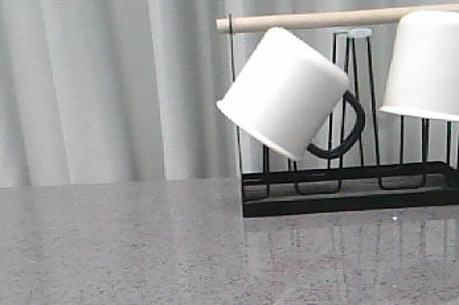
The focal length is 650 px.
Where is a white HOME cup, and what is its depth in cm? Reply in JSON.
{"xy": [287, 89], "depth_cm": 53.2}
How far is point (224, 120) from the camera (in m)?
0.754
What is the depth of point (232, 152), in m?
0.764
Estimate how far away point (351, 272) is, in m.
0.459
